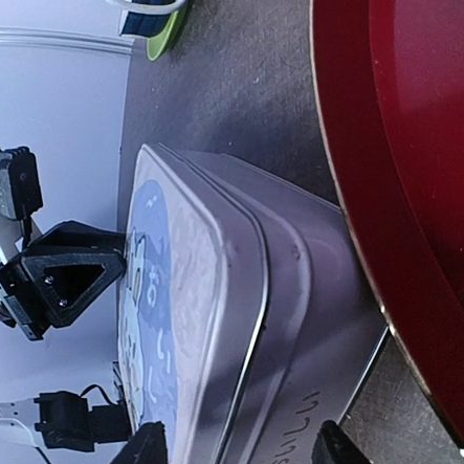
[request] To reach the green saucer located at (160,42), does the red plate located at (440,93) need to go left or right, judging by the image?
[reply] left
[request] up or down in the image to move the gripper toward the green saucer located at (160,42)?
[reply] up
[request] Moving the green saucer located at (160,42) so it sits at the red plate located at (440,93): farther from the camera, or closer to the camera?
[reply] closer
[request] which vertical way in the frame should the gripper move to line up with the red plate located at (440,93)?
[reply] up
